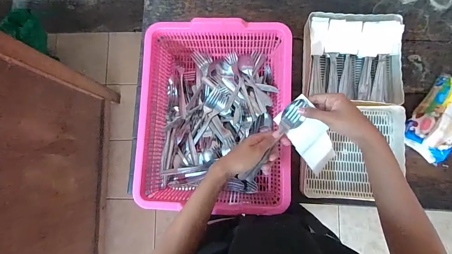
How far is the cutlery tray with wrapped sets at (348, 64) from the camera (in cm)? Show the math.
Endpoints: (302, 58), (401, 58)
Actual span ≈ 23.3 cm
Span in the image = 401 − 302 = 99 px
Focal length ≈ 270 px
Distance = focal length × actual span ÷ span in the image = 270 × 23.3 ÷ 99 = 63.5 cm
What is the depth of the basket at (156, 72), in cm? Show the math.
Endpoints: (214, 18), (214, 214)
Actual span ≈ 44.1 cm
Span in the image = 214 − 18 = 196 px
Distance = focal length × actual span ÷ span in the image = 270 × 44.1 ÷ 196 = 60.8 cm
